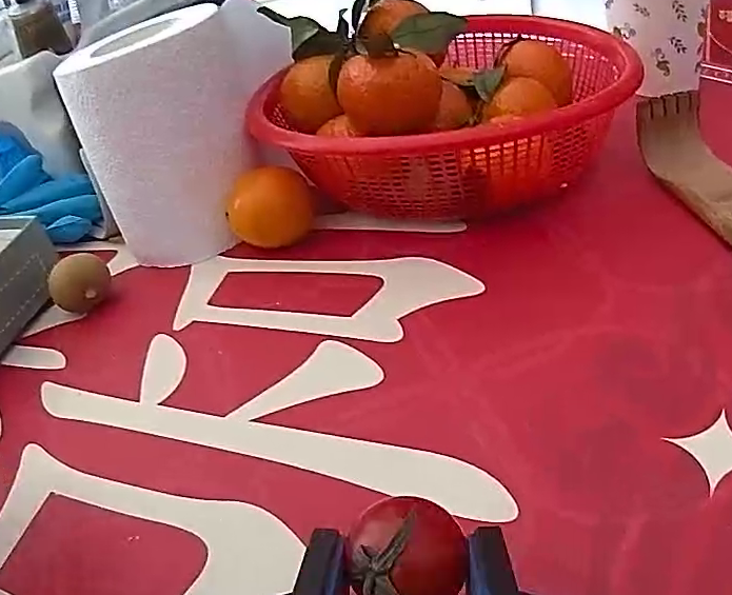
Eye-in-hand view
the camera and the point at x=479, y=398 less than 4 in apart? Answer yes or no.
No
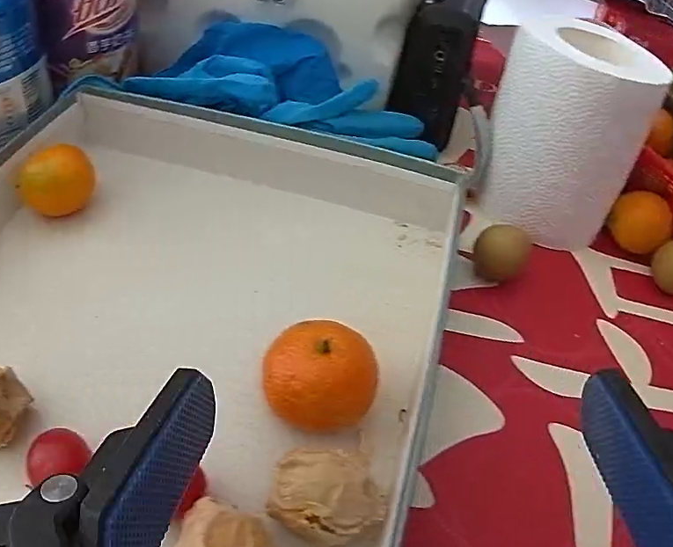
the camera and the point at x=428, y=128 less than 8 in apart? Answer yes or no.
No
